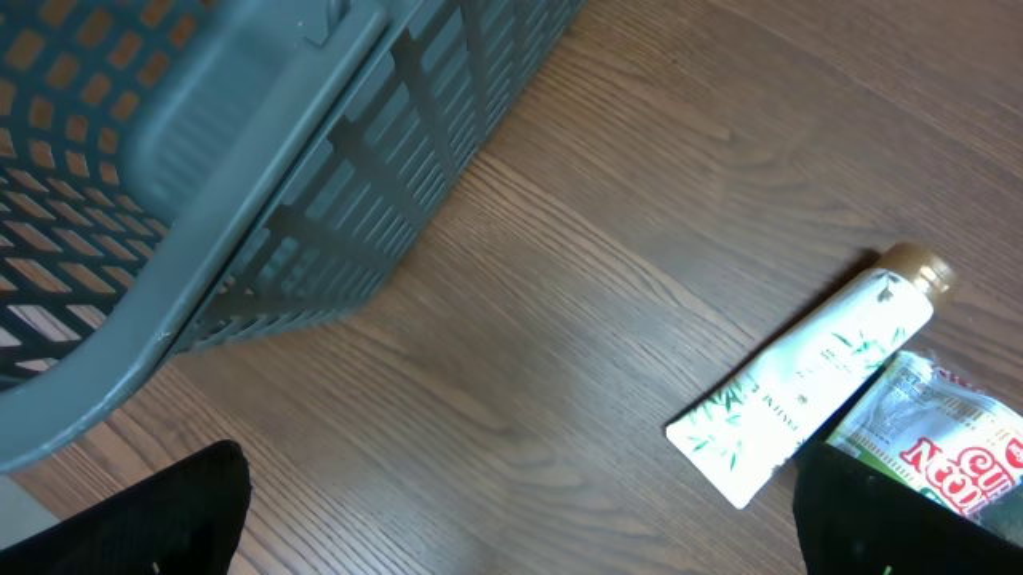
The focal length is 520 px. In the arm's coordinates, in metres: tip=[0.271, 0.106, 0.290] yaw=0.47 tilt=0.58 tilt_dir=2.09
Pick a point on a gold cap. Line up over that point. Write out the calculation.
Gold cap: pixel (911, 261)
Where the gripper would land: (523, 381)
Offset right in the image ~ 0.262 m
Offset up in the image ~ 0.087 m
Image right, in the arm's axes = (cos(yaw), sin(yaw)) = (cos(0.47), sin(0.47)) = (0.892, 0.453)
Image up, in the arm's axes = (-sin(yaw), cos(yaw)) = (-0.453, 0.892)
Move = offset right * image right + offset up * image up = 0.262 * (0.892, 0.453) + 0.087 * (-0.453, 0.892) = (0.194, 0.196) m
Goal = tip + move = (0.271, 0.106) + (0.194, 0.196) = (0.465, 0.302) m
Distance to move = sqrt(0.194**2 + 0.196**2) = 0.276 m
Lined up already (within 0.02 m)? 0.276 >= 0.02, so no
